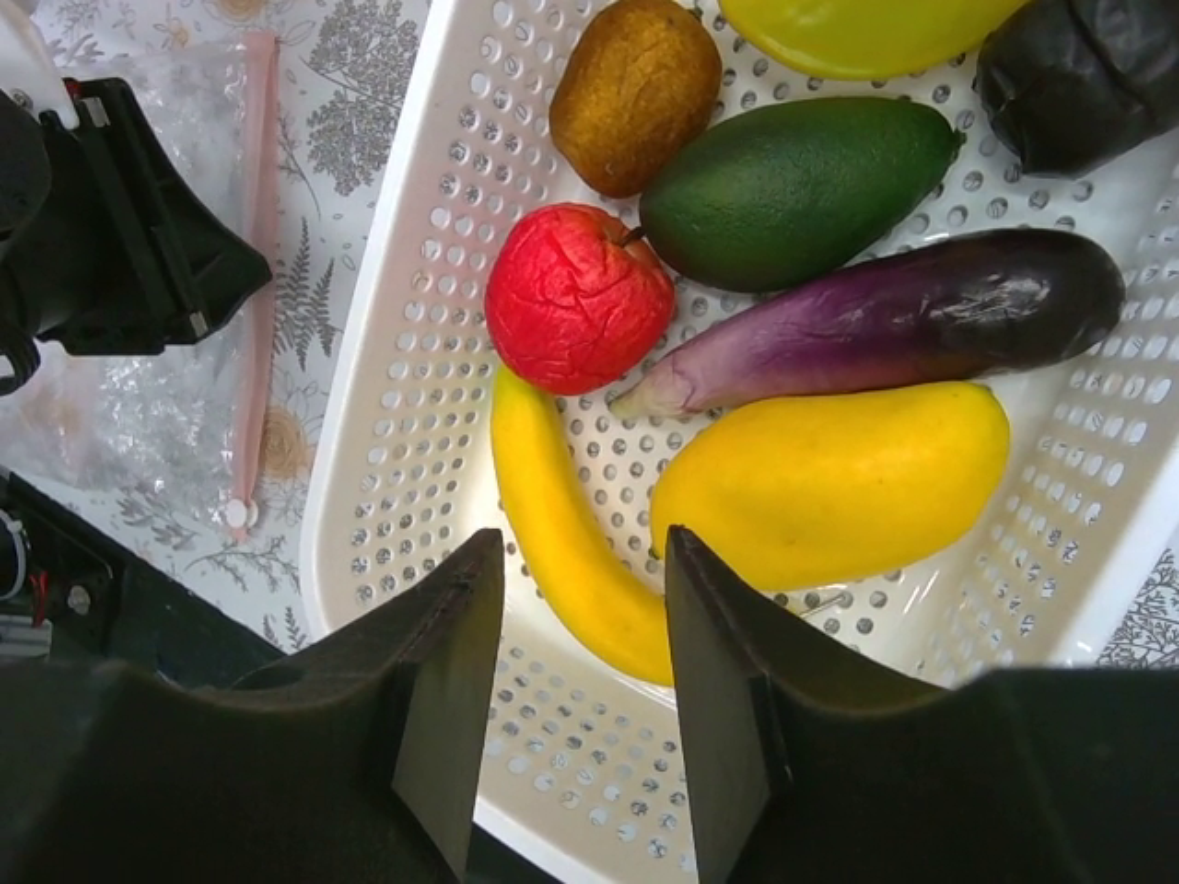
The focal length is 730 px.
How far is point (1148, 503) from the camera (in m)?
0.167
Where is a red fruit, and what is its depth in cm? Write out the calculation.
Location: (579, 295)
Edges: (509, 237), (636, 364)
Size in the image = √((636 - 509)² + (364 - 237)²) = 180 px
Real size ≈ 6.2 cm
Distance from the camera = focal length × real size / size in the image = 730 × 6.2 / 180 = 25.1 cm
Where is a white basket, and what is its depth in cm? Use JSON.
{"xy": [583, 790], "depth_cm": 27.0}
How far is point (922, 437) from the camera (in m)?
0.216
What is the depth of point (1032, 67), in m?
0.196
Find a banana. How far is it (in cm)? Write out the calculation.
Location: (595, 597)
Edges: (493, 399), (648, 679)
Size in the image = √((648 - 493)² + (679 - 399)²) = 320 px
Real size ≈ 12.7 cm
Distance from the camera = focal length × real size / size in the image = 730 × 12.7 / 320 = 29.0 cm
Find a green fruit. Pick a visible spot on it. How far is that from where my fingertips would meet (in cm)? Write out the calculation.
Where the fingertips would meet: pixel (583, 543), depth ≈ 14.9 cm
Green fruit: pixel (783, 192), depth ≈ 21.7 cm
Forward = object depth - fingertip depth = 21.7 - 14.9 = 6.8 cm
Right of the fingertips ≈ 6.0 cm
Down from the fingertips ≈ -9.7 cm
Straight-line distance = √(forward² + right² + down²) = √(6.8² + 6.0² + (-9.7)²) = 13.3 cm
